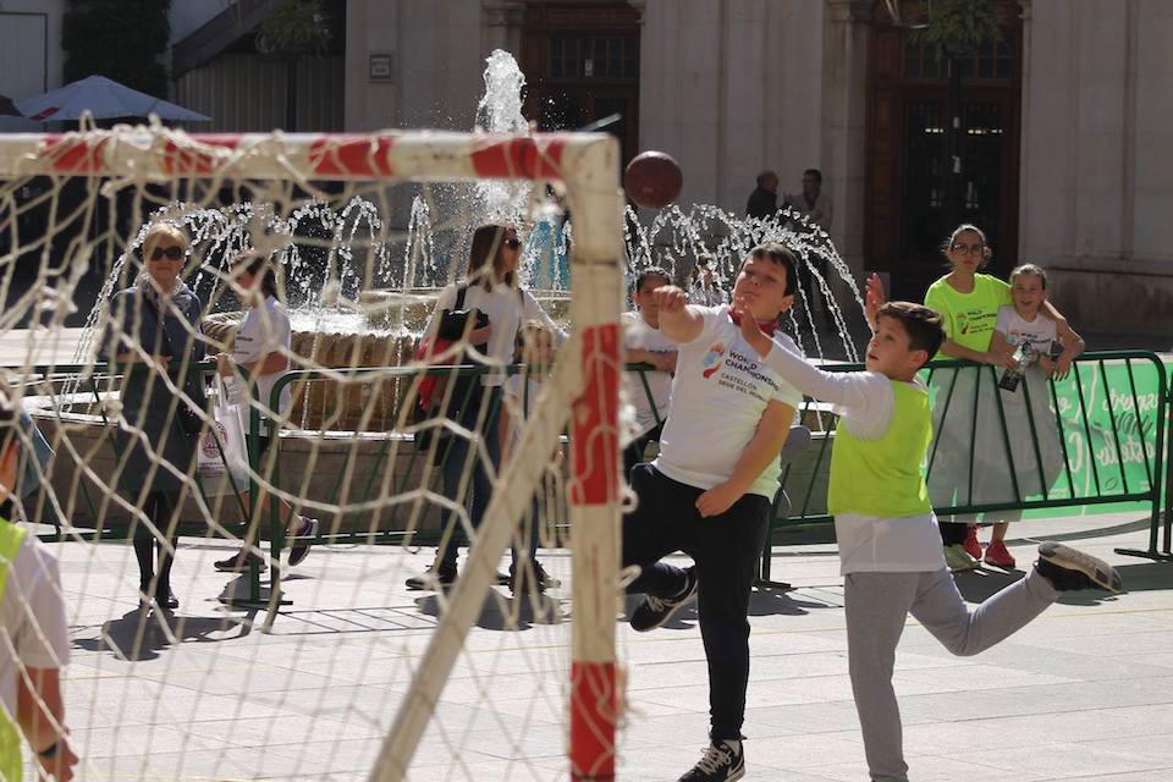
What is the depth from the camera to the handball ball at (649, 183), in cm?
860.9
